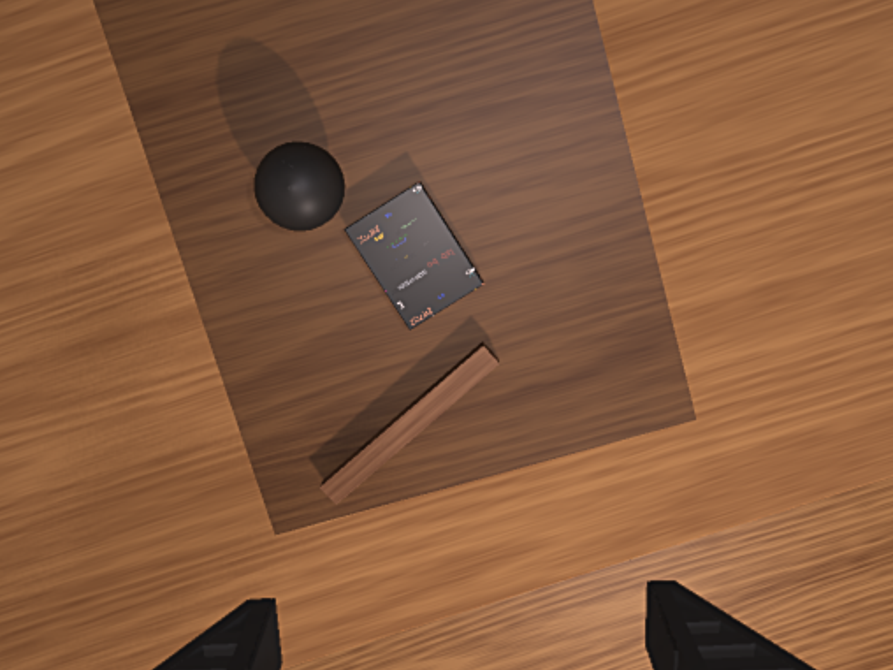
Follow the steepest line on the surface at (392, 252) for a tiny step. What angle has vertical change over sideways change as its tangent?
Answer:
~0 degrees
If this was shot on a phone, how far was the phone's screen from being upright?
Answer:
~77 degrees
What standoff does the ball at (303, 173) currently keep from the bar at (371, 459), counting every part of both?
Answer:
~12.5 centimetres
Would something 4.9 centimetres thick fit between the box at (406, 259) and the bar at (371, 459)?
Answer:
nope
